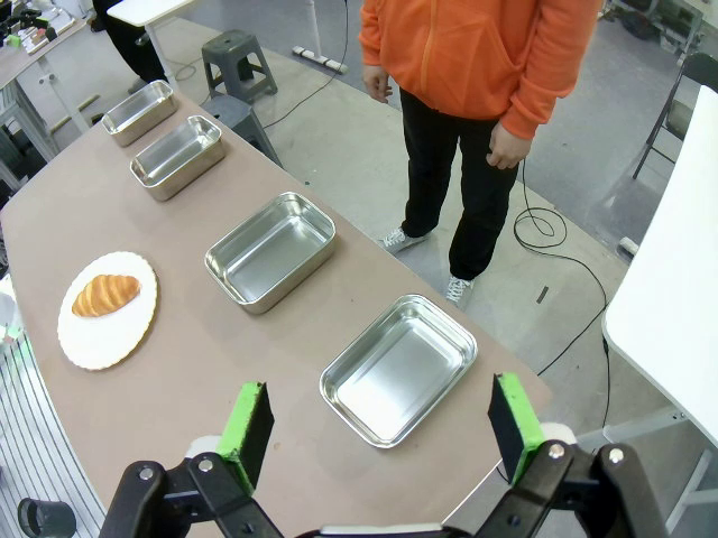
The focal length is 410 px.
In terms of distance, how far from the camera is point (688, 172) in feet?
2.260

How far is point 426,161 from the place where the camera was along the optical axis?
1233 millimetres

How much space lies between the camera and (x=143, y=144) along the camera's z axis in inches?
32.10

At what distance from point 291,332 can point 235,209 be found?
0.264 metres

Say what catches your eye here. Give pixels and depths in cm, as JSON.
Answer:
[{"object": "bread", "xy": [106, 295], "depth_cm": 59.0}]

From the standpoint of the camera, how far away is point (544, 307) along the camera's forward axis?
1523 mm

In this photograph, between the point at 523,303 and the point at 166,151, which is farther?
the point at 523,303

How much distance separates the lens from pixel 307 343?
1.843ft

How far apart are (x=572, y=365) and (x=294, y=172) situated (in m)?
1.563

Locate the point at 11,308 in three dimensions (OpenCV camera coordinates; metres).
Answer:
(-0.890, 0.079, 0.756)

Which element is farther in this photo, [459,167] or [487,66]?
[459,167]

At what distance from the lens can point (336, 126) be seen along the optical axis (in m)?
2.124

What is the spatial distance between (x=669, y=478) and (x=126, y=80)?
4321 millimetres

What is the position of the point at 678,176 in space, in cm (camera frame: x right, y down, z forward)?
(71.3, -22.7, 68.4)

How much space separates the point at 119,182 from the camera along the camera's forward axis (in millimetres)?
760

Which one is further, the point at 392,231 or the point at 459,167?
the point at 459,167

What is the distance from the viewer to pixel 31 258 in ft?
2.244

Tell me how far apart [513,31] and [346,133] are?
158.1cm
